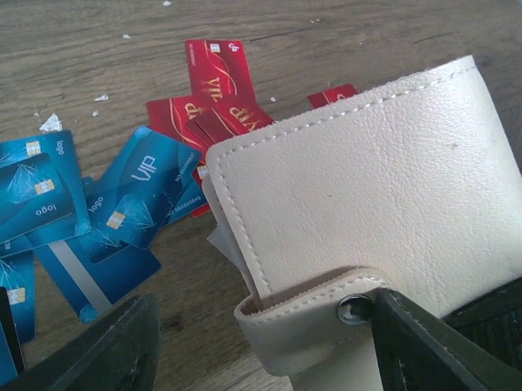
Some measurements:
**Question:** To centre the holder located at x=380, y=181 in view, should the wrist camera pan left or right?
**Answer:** Right.

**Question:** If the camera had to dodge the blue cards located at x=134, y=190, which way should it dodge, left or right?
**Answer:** Right.

